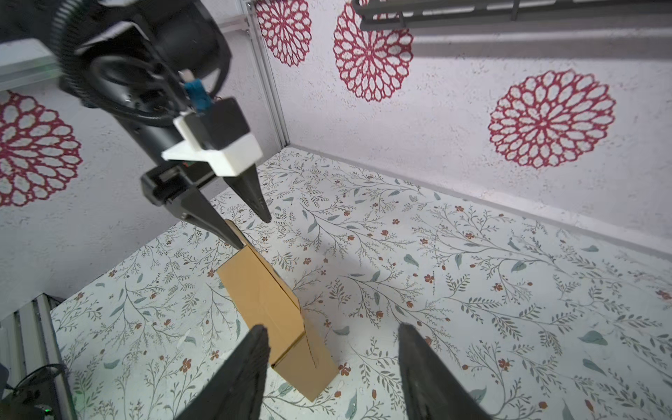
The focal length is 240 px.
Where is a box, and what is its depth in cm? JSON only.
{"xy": [261, 290], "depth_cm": 27.5}
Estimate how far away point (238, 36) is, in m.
0.687
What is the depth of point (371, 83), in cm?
59.0
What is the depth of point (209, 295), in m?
0.461
